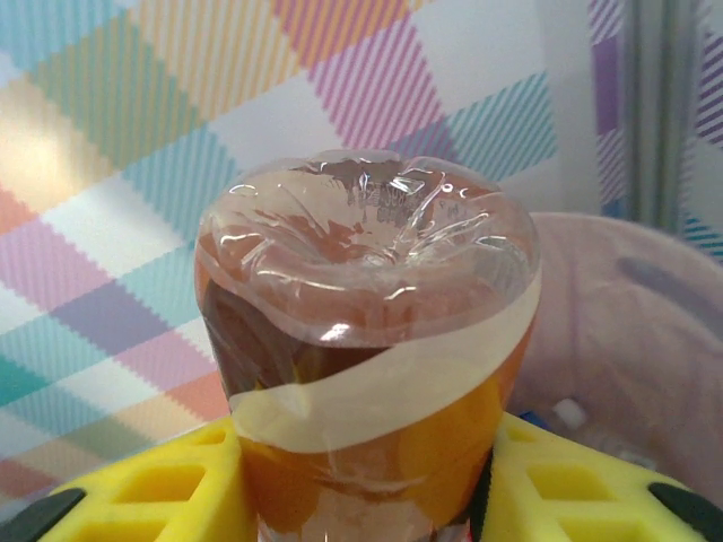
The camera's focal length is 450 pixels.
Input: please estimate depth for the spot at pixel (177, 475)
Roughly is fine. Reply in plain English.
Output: Around 0.07 metres.
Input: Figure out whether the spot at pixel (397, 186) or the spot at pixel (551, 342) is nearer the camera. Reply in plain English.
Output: The spot at pixel (397, 186) is nearer the lens.
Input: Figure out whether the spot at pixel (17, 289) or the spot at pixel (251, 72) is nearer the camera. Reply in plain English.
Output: Going with the spot at pixel (251, 72).
